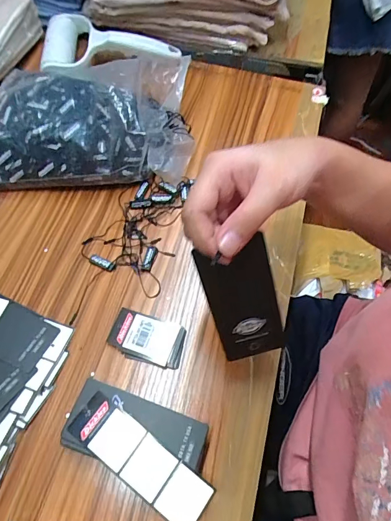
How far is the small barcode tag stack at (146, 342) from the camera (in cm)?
35.5
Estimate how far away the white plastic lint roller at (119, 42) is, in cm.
50.9
